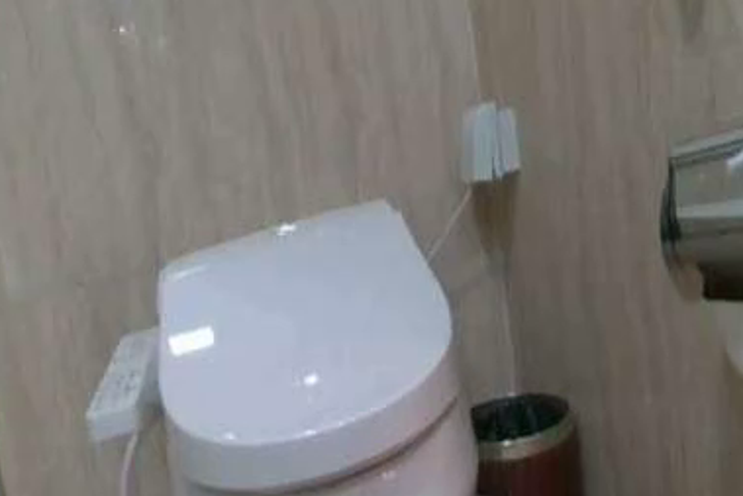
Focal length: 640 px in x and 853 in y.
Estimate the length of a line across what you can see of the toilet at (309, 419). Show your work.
Physical size ≈ 31.6 cm
Edge pixels: (169, 446), (460, 391)
Apparent size = √((460 − 169)² + (446 − 391)²) = 296 px
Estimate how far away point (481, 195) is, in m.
1.316
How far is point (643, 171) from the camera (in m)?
0.843
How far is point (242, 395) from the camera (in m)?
0.670
